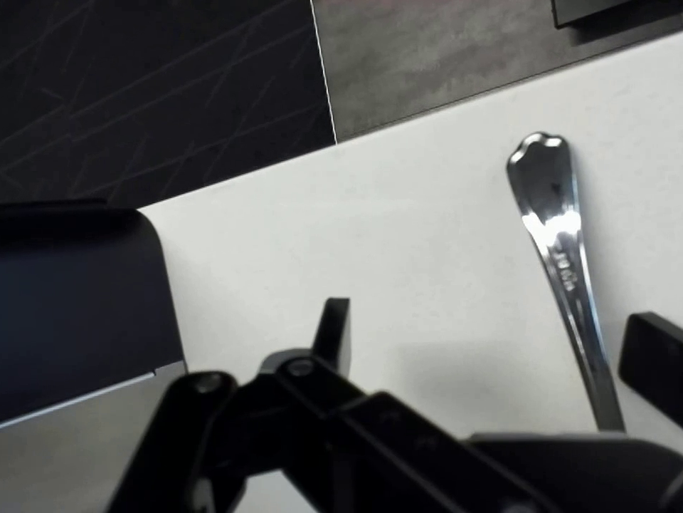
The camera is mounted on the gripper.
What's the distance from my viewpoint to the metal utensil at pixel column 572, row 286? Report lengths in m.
About 0.153 meters.
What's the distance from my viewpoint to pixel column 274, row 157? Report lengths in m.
About 1.456 meters.
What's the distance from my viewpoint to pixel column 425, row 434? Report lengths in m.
About 0.086 meters.
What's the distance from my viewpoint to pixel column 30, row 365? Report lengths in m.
About 0.219 meters.
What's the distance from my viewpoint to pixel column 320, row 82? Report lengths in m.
About 1.326 meters.
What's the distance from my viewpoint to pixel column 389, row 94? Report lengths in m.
About 1.213 meters.
